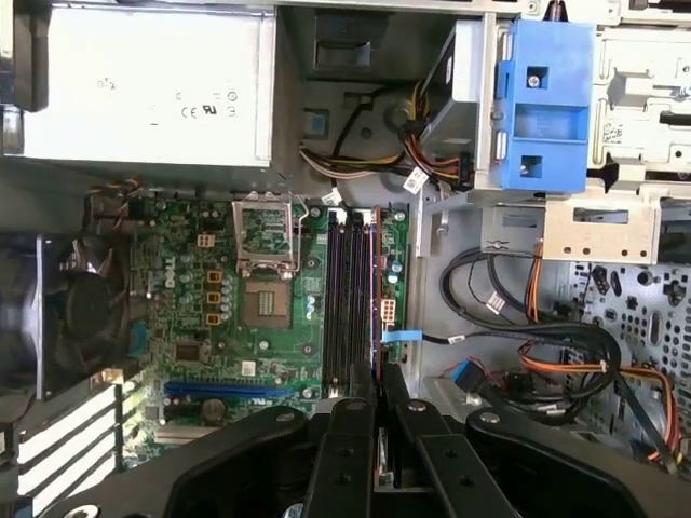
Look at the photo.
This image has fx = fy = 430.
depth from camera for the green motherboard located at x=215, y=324 The green motherboard located at x=215, y=324 is at a depth of 36.2 centimeters.
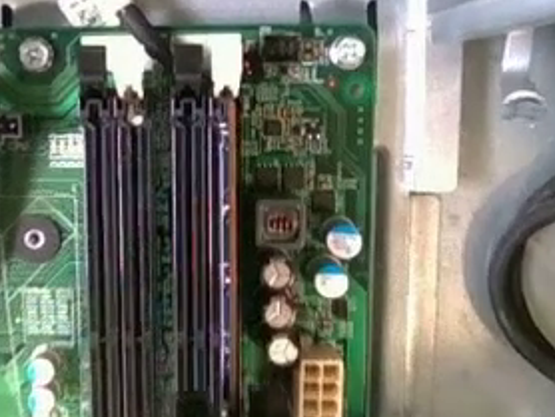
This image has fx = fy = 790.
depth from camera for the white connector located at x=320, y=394 The white connector located at x=320, y=394 is at a depth of 18.4 centimeters.
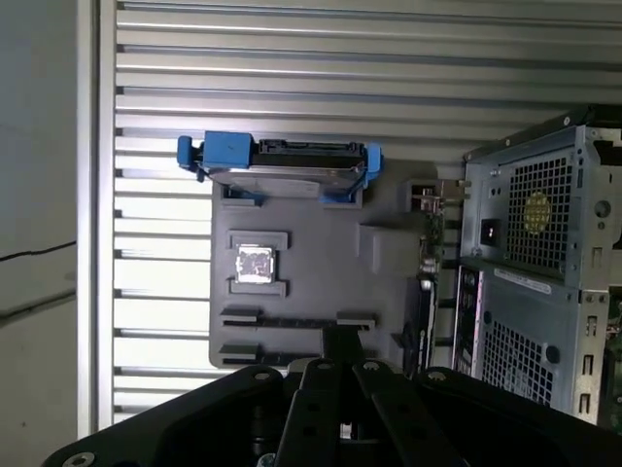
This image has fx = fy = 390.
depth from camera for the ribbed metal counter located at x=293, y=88 The ribbed metal counter located at x=293, y=88 is at a depth of 36.8 centimeters.
